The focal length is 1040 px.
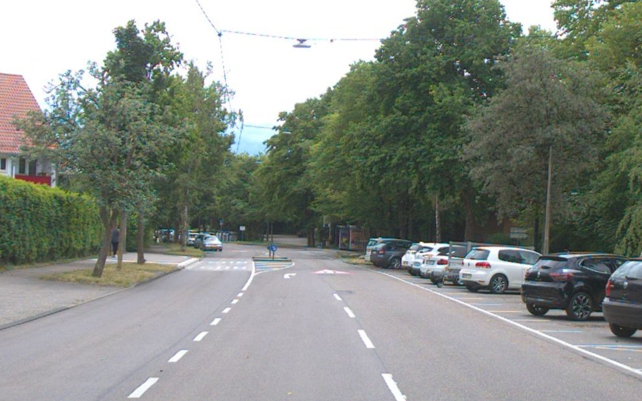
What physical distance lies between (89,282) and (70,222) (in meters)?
16.6

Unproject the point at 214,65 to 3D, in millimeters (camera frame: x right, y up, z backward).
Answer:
(-7360, 8918, -72896)

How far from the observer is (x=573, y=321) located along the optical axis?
21.9 meters

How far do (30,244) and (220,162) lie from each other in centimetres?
3829

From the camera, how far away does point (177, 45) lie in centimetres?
4535

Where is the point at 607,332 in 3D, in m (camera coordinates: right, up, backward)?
(5.36, -2.36, -19.35)

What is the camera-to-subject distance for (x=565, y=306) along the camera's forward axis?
22395 millimetres

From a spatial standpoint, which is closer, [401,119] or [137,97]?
[137,97]

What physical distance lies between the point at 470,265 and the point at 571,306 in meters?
11.9

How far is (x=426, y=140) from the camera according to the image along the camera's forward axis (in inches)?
2109

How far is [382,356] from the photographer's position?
1417 cm

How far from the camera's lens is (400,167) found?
178ft

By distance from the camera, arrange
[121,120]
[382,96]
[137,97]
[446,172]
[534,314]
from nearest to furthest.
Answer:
1. [534,314]
2. [121,120]
3. [137,97]
4. [382,96]
5. [446,172]

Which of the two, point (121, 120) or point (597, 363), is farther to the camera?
point (121, 120)

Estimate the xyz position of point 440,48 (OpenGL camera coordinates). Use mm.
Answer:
(7015, 8464, -61381)

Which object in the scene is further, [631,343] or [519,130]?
[519,130]

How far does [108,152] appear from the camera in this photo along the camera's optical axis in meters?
31.5

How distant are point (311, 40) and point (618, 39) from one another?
25979 mm

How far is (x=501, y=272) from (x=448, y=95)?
20.1 meters

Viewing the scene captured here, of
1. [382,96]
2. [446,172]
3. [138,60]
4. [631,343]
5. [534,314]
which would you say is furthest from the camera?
[446,172]

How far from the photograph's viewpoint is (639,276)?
18016 mm

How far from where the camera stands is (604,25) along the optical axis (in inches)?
2052

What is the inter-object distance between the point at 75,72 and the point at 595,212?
28.1m
